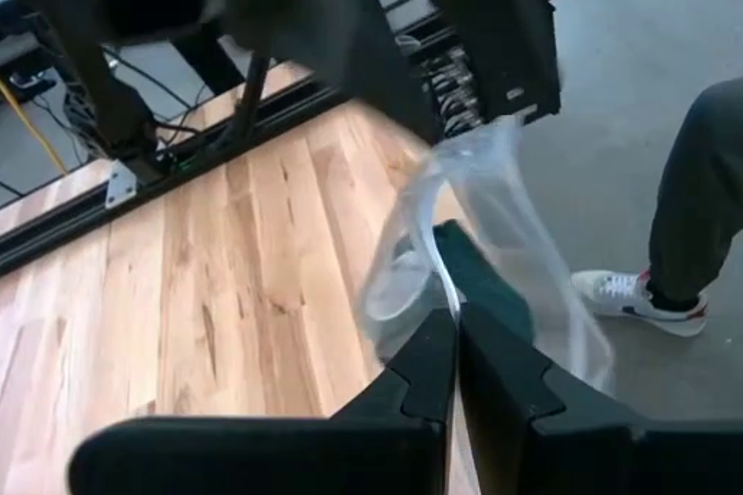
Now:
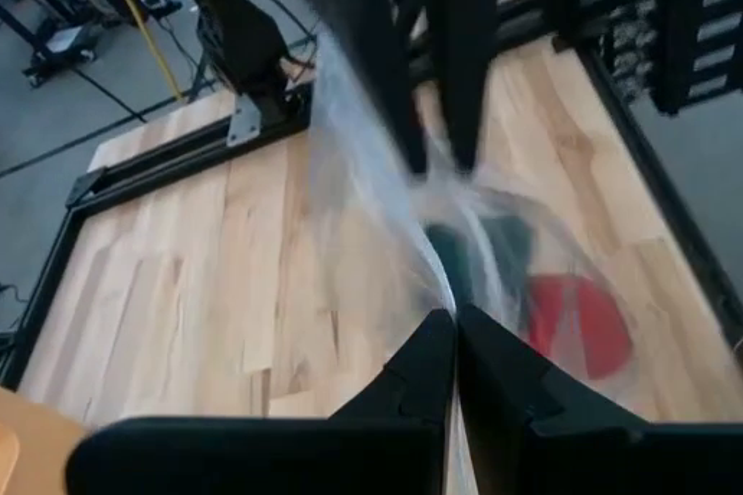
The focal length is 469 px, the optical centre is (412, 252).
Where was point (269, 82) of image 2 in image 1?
[141, 146]
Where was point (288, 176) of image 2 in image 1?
[166, 228]
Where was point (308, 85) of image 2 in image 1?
[180, 145]
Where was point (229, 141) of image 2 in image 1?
[107, 204]
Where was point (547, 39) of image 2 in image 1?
hidden
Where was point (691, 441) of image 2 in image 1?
on the gripper
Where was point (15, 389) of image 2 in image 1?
out of view
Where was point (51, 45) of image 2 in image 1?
out of view
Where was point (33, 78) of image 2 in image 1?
out of view
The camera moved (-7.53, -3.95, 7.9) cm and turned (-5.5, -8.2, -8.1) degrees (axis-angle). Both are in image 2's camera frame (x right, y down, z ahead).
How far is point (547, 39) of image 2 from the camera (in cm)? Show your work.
Same point in image 1: hidden, so can't triangulate
Depth by eye ≈ 55.9 cm
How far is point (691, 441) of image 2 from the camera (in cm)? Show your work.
Same point in image 1: it moves with the camera, so can't triangulate
Depth by eye ≈ 3.4 cm
